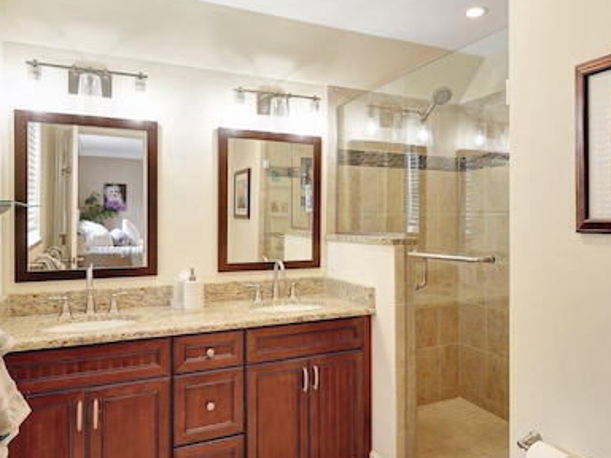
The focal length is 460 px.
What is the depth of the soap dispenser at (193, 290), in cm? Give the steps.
Endpoints: (193, 267), (193, 311)
True size ~ 23.7 cm
Size in pixels = 311 - 267 = 44 px
Distance = focal length * true size / size in pixels = 460 * 23.7 / 44 = 247.8 cm
